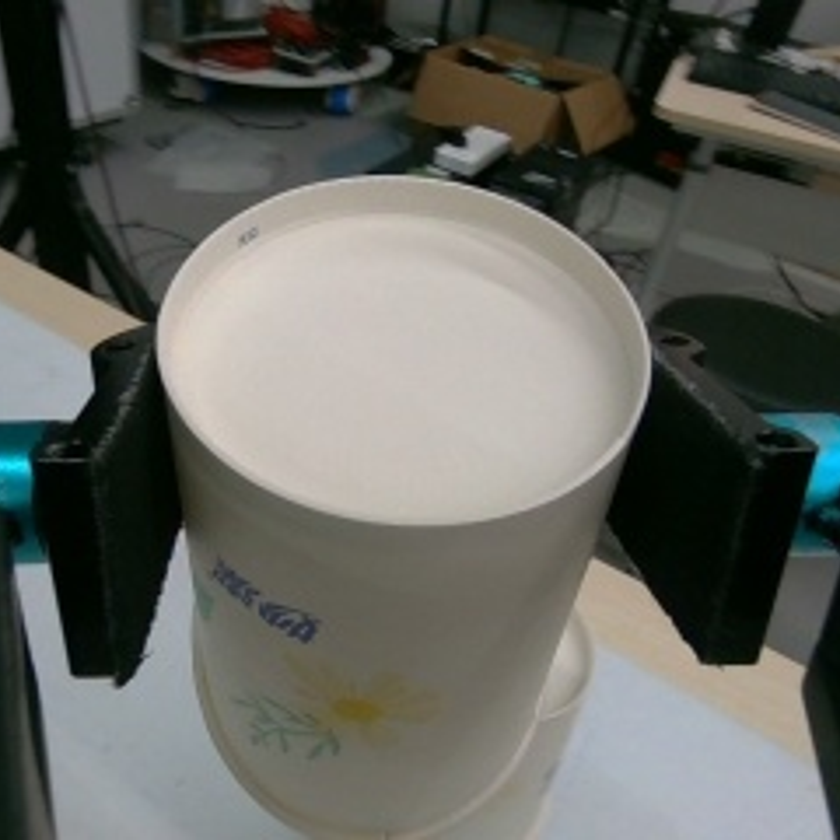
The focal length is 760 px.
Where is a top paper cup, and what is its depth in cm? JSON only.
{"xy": [397, 526], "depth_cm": 7.6}
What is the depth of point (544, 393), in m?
0.093
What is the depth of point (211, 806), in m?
0.332
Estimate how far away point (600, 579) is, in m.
0.452
